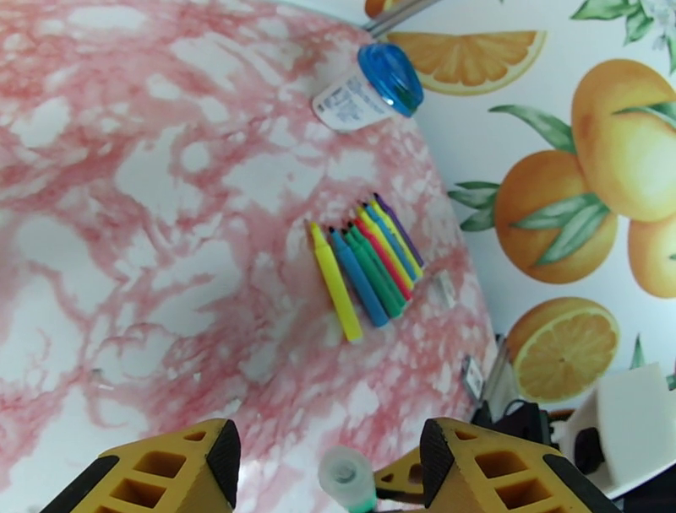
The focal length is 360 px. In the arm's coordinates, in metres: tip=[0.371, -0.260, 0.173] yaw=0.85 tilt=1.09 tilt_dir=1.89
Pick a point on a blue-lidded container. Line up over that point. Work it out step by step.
Blue-lidded container: pixel (372, 80)
Where the gripper would land: (155, 403)
Error right in the image ≈ 0.122 m
Error up in the image ≈ 0.304 m
Image right, in the arm's axes = (cos(yaw), sin(yaw)) = (cos(0.85), sin(0.85)) = (0.660, 0.751)
Image up, in the arm's axes = (-sin(yaw), cos(yaw)) = (-0.751, 0.660)
Move = error right · image right + error up · image up = 0.122 · (0.660, 0.751) + 0.304 · (-0.751, 0.660) = (-0.148, 0.292) m
New position = tip + move = (0.371, -0.260) + (-0.148, 0.292) = (0.223, 0.032) m
Length of the move = √((-0.148)² + 0.292²) = 0.327 m
Lined up before the move (within 0.02 m)? 0.327 ≥ 0.02, so no
